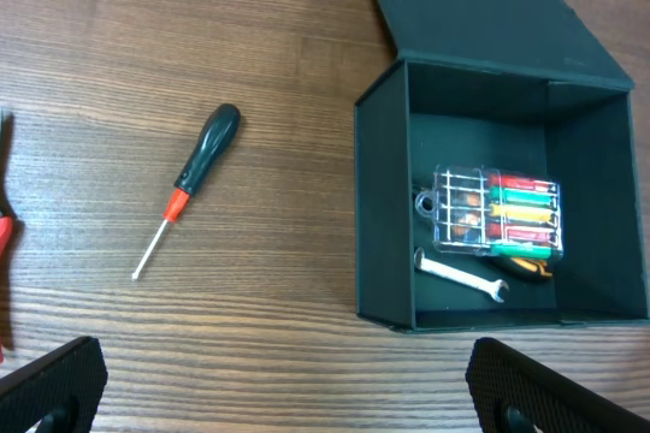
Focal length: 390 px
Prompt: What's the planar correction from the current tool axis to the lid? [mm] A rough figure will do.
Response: Lining up the fingers on the lid means moving them 181 mm right and 66 mm up.

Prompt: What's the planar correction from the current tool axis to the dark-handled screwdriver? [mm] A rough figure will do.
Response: To aim the arm at the dark-handled screwdriver, jog it 50 mm left and 5 mm up.

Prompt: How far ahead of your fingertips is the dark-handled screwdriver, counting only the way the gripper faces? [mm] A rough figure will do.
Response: Ignoring sideways offset, the dark-handled screwdriver is ahead of the fingertips along the tool axis by 216 mm.

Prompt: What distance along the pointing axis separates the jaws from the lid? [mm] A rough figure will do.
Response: The remaining forward travel before the fingers are even with the lid is 263 mm.

